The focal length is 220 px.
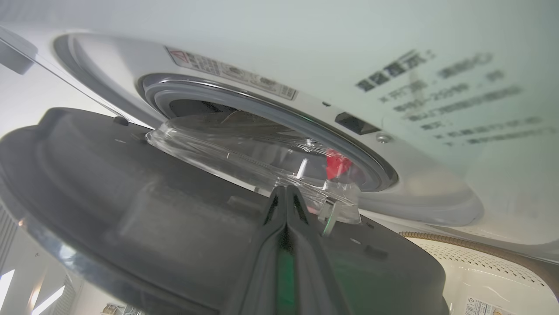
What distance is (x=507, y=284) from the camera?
344 mm

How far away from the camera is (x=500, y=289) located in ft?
1.165

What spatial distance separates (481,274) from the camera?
0.376 meters

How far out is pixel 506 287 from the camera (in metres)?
0.348
